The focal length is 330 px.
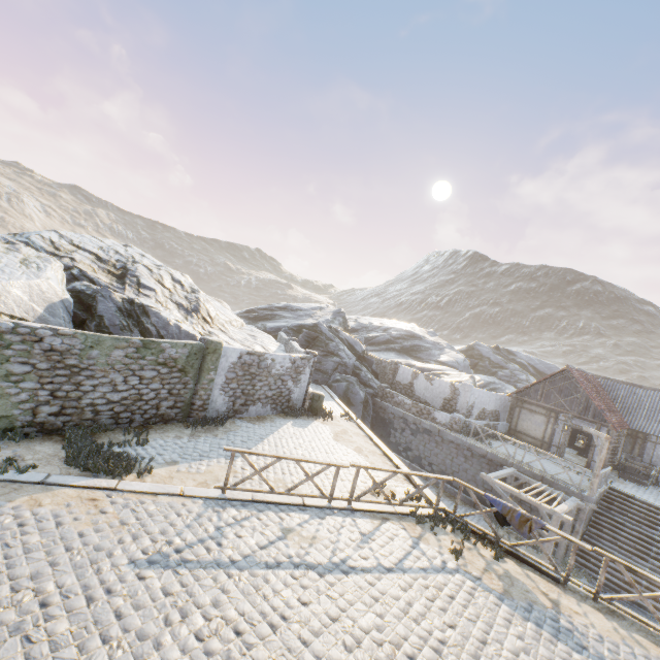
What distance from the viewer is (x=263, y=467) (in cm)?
863

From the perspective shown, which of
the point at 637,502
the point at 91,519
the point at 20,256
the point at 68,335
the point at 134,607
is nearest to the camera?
the point at 134,607

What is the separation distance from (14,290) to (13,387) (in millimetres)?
3422

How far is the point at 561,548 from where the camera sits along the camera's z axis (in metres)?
15.3

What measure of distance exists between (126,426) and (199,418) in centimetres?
249

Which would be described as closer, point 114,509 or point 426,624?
point 426,624

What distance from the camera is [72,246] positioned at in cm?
1744

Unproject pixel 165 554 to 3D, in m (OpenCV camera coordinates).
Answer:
(-3.09, 4.21, 6.20)

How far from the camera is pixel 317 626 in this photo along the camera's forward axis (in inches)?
217

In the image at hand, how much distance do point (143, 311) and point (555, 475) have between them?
2165cm

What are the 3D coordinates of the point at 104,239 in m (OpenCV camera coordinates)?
(-14.80, -5.93, 21.67)

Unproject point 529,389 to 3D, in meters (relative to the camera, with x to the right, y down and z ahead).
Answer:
(14.04, 4.17, 23.22)

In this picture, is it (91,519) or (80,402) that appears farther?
(80,402)

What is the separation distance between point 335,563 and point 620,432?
912 inches

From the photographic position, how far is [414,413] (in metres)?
23.4

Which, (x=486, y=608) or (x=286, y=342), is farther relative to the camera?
(x=286, y=342)

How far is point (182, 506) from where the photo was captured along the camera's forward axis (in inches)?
301

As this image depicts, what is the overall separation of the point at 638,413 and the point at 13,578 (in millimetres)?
32020

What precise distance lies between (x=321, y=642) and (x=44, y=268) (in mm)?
13923

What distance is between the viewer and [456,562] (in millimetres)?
8133

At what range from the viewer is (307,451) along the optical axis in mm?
12539

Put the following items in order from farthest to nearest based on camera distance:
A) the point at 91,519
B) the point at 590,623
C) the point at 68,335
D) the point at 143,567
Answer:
the point at 68,335 > the point at 590,623 > the point at 91,519 > the point at 143,567

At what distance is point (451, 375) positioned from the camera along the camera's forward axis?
1140 inches
